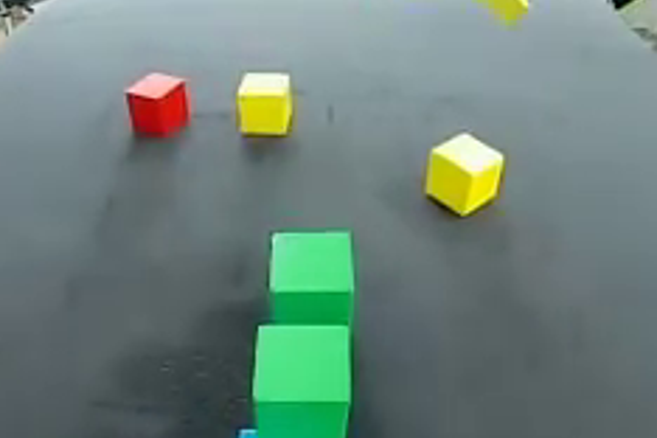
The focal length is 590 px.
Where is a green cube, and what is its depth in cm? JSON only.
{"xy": [304, 360], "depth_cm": 19.1}
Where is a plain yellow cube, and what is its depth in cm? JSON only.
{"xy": [268, 108], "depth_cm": 37.4}
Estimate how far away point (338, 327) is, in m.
0.200
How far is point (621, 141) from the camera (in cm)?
38.5
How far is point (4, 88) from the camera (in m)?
0.467
